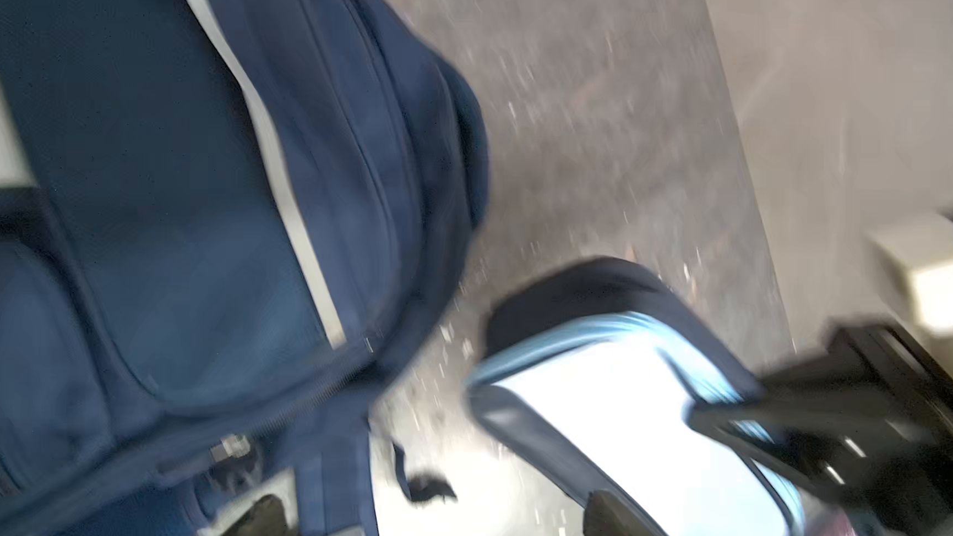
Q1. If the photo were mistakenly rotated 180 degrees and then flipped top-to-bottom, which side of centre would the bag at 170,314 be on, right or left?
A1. right

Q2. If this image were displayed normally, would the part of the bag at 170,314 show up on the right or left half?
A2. left

